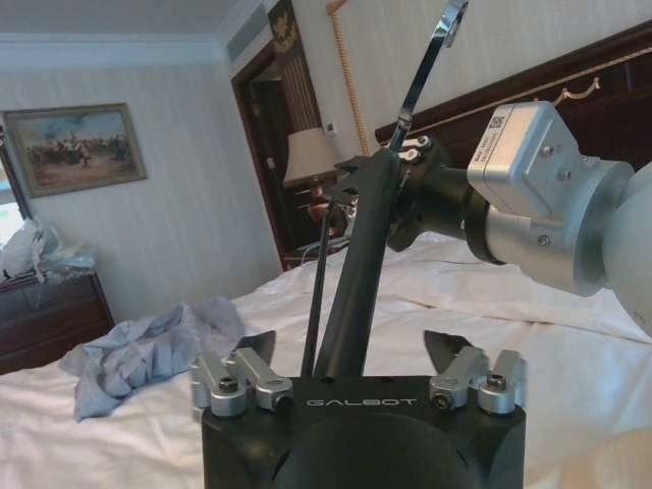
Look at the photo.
Input: I'd like the distance from the camera to the point at (174,300).
A) 3.2 meters B) 9.1 meters C) 5.4 meters D) 15.1 meters
Output: A
Input: Check if the point at (399,218) is closer to camera than the point at (439,80).
A) No B) Yes
Output: B
Input: Give me the range from the camera to the point at (221,245).
A) 1.2 meters B) 5.9 meters C) 2.0 meters D) 3.5 meters
Output: D
Input: Can you tell how far the point at (159,236) is from the camera?
A) 4.9 meters B) 3.2 meters C) 11.5 meters D) 7.5 meters
Output: B
Input: Which has the lower depth value, the point at (53,126) or the point at (518,251)?
A) the point at (518,251) B) the point at (53,126)
Output: A
Input: Now find how far the point at (221,245) is from the point at (53,126).
A) 1.5 meters B) 3.4 meters C) 2.2 meters D) 1.0 meters
Output: A
